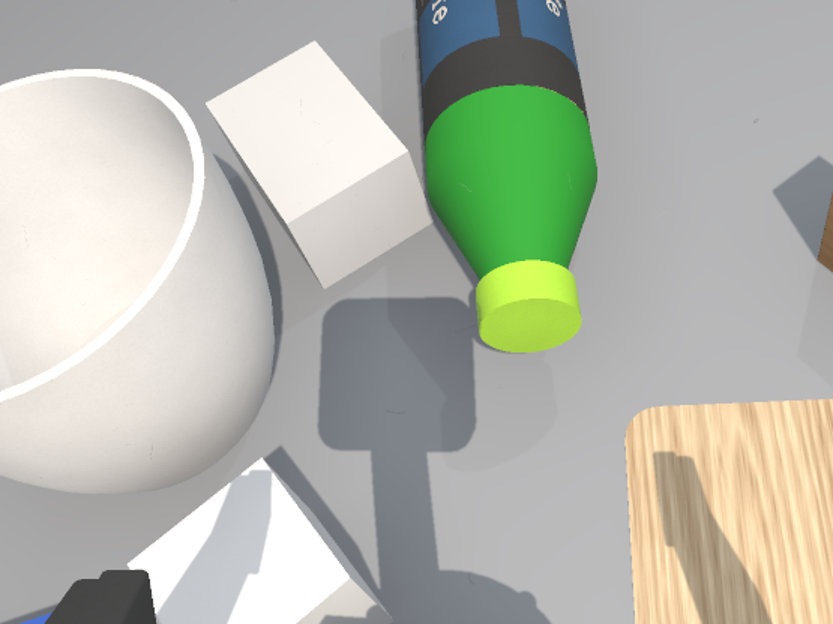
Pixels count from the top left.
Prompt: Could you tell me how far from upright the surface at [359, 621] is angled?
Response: 0°

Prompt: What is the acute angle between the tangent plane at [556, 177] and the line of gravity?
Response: 45°

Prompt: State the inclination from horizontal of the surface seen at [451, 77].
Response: 30°

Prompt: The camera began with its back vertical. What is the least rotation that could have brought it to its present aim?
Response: 56°

